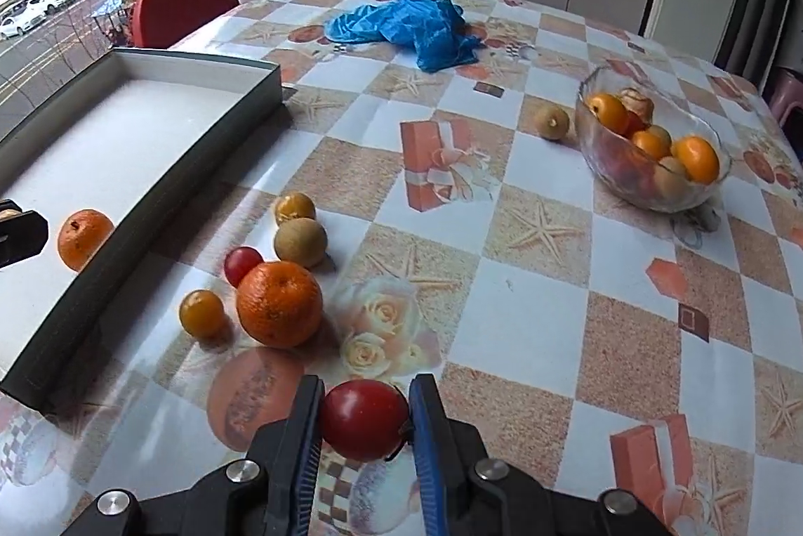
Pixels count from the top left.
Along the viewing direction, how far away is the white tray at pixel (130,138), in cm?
I'd estimate 29.7 cm.
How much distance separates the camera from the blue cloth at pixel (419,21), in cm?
The camera is 35.5 cm from the blue cloth at pixel (419,21).
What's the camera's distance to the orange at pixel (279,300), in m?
Roughly 0.176 m.
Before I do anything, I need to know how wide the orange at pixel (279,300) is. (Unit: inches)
Looks like 1.5 in.
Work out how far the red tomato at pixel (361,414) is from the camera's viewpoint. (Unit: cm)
Looks like 10.3 cm.
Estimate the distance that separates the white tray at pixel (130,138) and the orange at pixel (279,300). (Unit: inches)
Around 9.0 in, point to point.
